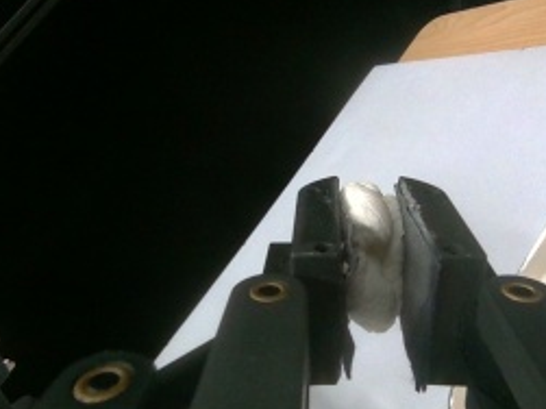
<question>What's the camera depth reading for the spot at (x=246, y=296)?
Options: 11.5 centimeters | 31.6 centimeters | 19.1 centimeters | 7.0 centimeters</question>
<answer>7.0 centimeters</answer>
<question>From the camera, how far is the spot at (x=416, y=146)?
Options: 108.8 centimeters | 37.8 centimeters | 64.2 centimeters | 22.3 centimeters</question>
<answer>37.8 centimeters</answer>
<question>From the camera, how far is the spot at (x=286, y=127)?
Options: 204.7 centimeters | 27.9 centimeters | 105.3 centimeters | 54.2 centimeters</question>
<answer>105.3 centimeters</answer>
